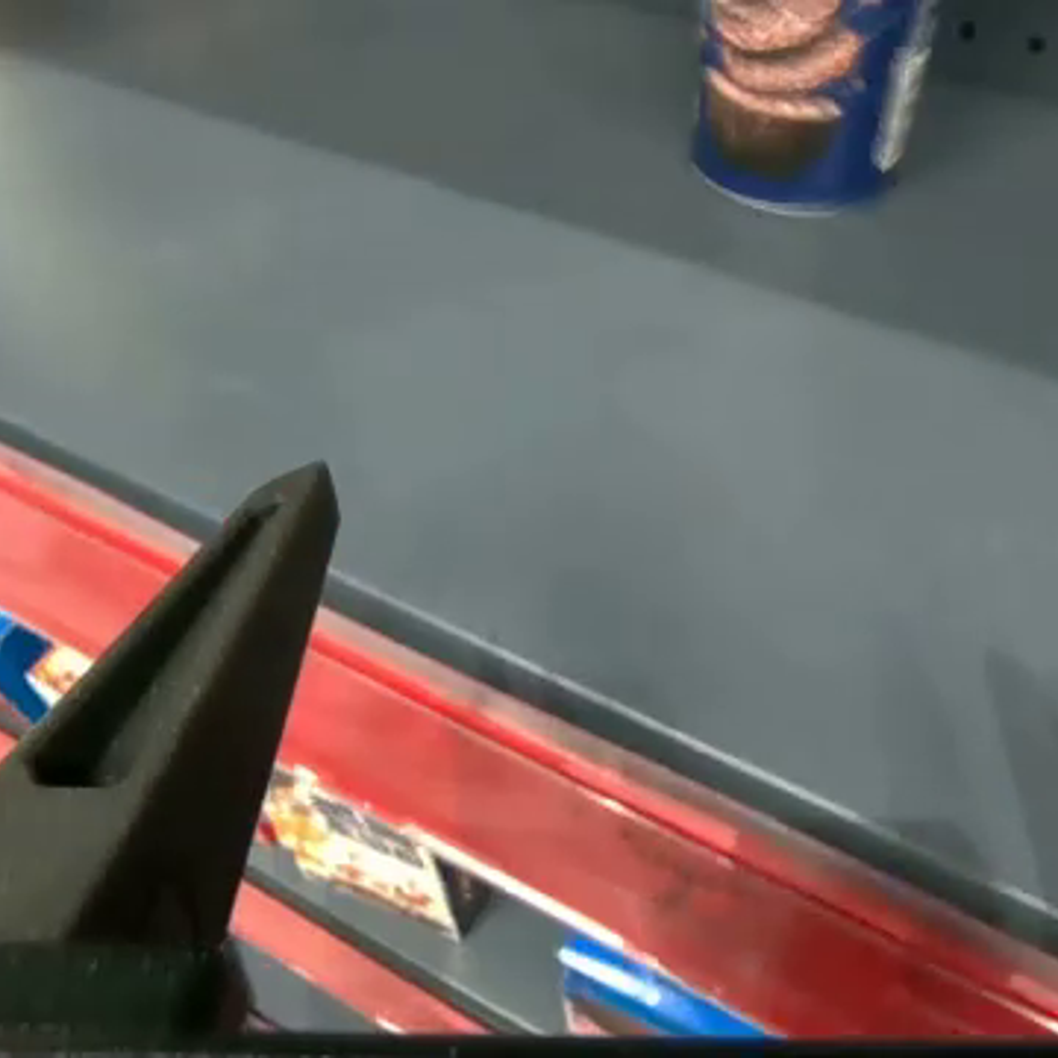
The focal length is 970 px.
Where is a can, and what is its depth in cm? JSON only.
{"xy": [812, 60], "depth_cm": 26.3}
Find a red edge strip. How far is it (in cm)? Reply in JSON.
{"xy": [768, 921], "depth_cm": 17.7}
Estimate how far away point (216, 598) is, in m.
0.096
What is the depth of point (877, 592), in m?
0.220
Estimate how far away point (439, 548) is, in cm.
21.7
